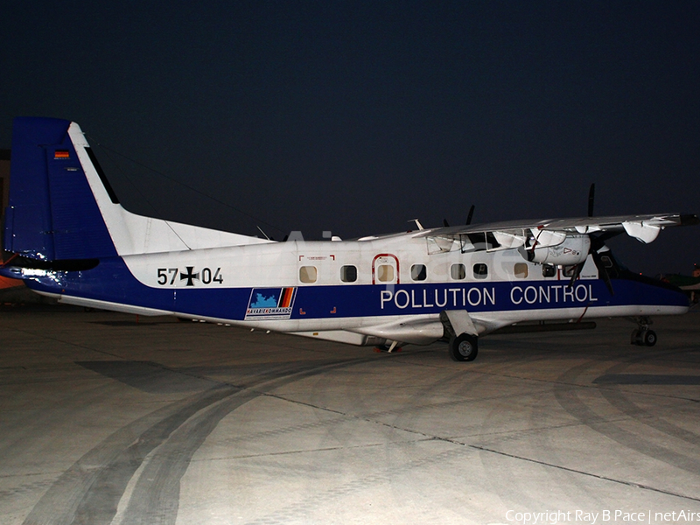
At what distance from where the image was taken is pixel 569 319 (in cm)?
1592

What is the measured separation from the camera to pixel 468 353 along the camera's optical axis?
13.9m

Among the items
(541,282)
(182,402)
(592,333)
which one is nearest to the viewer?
(182,402)

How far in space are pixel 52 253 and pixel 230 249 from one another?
3.29 meters

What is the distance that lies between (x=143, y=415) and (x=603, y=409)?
6.26 m

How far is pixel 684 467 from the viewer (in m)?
6.06

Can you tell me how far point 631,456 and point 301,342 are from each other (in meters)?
13.0

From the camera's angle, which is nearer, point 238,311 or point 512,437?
point 512,437

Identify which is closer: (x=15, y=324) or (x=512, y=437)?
(x=512, y=437)

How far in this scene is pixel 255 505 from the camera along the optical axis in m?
5.16

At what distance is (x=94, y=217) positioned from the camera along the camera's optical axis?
11848mm

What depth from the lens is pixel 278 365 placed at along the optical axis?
45.1ft

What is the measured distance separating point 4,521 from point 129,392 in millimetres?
5782

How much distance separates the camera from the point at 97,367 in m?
13.3

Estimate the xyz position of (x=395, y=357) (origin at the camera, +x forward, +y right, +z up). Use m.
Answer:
(14.85, 1.05, -2.22)

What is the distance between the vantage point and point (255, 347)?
57.0ft

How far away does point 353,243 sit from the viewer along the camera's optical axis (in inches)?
557

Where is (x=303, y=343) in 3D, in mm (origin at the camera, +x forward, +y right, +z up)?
(18463, -1358, -2351)

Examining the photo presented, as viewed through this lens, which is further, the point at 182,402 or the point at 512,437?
the point at 182,402

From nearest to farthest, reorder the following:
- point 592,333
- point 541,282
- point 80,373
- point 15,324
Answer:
1. point 80,373
2. point 541,282
3. point 592,333
4. point 15,324

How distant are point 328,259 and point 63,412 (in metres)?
6.40

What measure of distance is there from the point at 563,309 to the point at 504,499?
11.0m

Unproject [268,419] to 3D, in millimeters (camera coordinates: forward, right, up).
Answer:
(8355, -1074, -2064)
